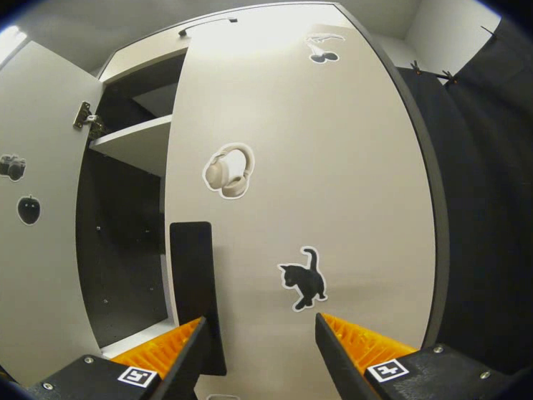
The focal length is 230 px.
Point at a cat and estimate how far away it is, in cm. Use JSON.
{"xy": [304, 278], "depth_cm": 17.5}
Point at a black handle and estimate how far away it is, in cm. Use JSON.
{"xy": [193, 282], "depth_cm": 16.1}
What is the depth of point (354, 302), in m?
0.165
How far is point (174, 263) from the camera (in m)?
0.165
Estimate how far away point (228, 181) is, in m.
0.196
